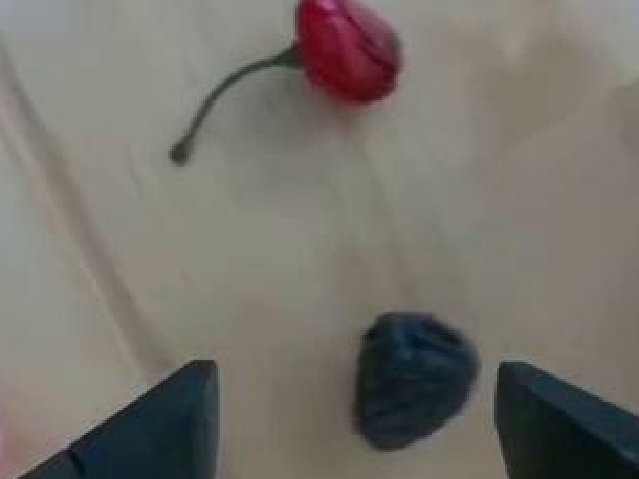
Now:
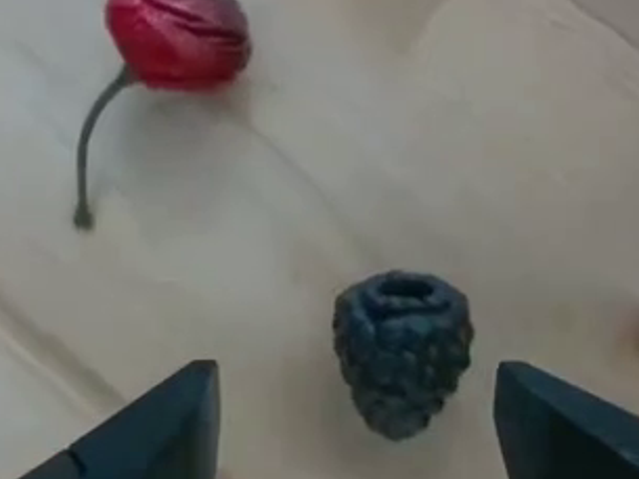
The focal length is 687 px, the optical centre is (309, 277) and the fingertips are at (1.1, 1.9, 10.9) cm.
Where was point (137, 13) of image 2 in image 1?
[330, 16]
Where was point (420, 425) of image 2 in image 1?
[402, 444]
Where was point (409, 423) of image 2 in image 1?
[399, 440]
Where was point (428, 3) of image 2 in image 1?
[541, 118]
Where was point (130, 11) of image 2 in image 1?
[325, 12]
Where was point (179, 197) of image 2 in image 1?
[272, 176]
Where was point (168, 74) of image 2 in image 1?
[329, 77]
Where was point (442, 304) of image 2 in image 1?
[465, 355]
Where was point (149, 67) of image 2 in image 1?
[317, 63]
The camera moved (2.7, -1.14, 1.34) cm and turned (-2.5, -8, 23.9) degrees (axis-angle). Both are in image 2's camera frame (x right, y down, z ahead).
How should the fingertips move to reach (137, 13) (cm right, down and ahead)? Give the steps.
Match in image 1: (330, 16)
Lens distortion: small
Corrected for the turn = (330, 16) rotated by (2.5, 8, -23.9) degrees = (309, -25)
Shift in x = 309 − 137 = 172 px
Pixels from centre = 309 − 309 = 0 px
Depth = (focal length × move right − pixels from centre × move ahead) ÷ shift = (687 × 2.7 − 0 × 1.34) ÷ 172 = (1854.9 − 0) ÷ 172 = 1854.9 ÷ 172 = 10.8 cm
Right of the camera = (x − centre x) × depth ÷ focal length = (137 − 309) × 10.8 ÷ 687 = -2.7 cm
Down from the camera = (y − centre y) × depth ÷ focal length = (13 − 277) × 10.8 ÷ 687 = -4.2 cm
Offset = (right, down, depth) − fingertips = (-2.7, -4.2, 10.8) − (1.1, 1.9, 10.9) = (-3.8, -6.1, -0.1) cm
Between the fingers? no
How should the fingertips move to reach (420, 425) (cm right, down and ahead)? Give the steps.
Match in image 1: (402, 444)
Lens distortion: small
Corrected for the turn = (402, 444) rotated by (2.5, 8, -23.9) degrees = (554, 345)
Shift in x = 554 − 420 = 134 px
Pixels from centre = 554 − 309 = 245 px
Depth = (focal length × move right − pixels from centre × move ahead) ÷ shift = (687 × 2.7 − 245 × 1.34) ÷ 134 = (1854.9 − 328.3) ÷ 134 = 1526.6 ÷ 134 = 11.4 cm
Right of the camera = (x − centre x) × depth ÷ focal length = (420 − 309) × 11.4 ÷ 687 = 1.8 cm
Down from the camera = (y − centre y) × depth ÷ focal length = (425 − 277) × 11.4 ÷ 687 = 2.5 cm
Offset = (right, down, depth) − fingertips = (1.8, 2.5, 11.4) − (1.1, 1.9, 10.9) = (0.7, 0.6, 0.5) cm
Between the fingers? yes
